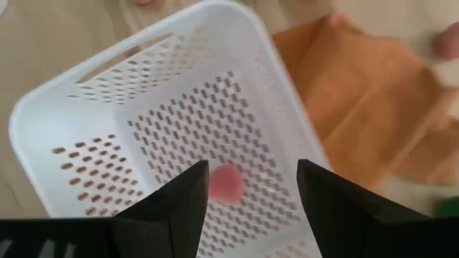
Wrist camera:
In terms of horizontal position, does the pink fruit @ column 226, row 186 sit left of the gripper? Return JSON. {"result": true}
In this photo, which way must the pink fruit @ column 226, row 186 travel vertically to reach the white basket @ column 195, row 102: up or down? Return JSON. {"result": "up"}
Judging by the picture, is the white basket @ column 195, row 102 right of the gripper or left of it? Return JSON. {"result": "left"}
